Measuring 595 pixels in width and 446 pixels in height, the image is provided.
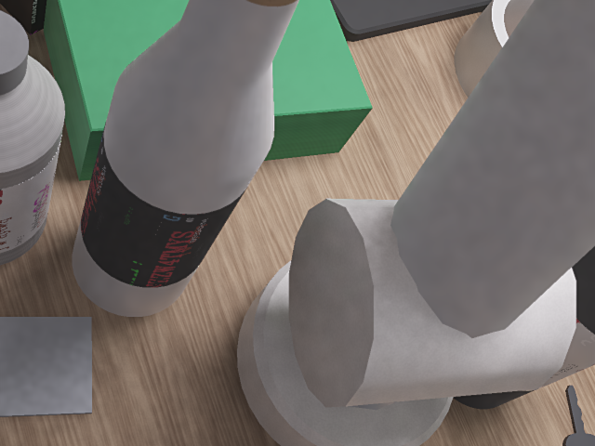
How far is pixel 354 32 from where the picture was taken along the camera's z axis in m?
0.513

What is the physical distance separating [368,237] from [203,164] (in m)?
0.067

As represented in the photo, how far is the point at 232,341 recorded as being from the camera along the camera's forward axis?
400mm

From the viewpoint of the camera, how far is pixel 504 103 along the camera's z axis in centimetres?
23.1

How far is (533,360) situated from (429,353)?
0.163ft

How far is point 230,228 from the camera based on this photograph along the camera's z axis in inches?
16.88

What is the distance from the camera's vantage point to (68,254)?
39.0 cm

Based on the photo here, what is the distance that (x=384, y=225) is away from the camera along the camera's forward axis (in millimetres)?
296

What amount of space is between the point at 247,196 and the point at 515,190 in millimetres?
225

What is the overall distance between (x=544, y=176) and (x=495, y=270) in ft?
0.144

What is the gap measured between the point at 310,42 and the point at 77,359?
21.2 centimetres

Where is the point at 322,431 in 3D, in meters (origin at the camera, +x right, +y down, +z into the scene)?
(0.011, 0.095, 0.358)

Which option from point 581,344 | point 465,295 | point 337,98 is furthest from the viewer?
point 337,98

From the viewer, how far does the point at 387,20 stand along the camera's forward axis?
527 millimetres

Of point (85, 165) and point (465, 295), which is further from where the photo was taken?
point (85, 165)

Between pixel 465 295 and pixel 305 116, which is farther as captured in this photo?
pixel 305 116

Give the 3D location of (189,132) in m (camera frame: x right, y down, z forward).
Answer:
(-0.036, -0.030, 0.257)

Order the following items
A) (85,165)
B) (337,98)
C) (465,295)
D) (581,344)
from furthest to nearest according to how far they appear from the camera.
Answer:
1. (337,98)
2. (85,165)
3. (581,344)
4. (465,295)

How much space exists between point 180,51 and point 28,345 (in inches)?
7.21

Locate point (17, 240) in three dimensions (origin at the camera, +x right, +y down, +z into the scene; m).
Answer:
(-0.129, 0.008, 0.361)

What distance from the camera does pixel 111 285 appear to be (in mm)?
359

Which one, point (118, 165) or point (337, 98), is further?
point (337, 98)

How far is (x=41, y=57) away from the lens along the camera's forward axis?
1.427 ft
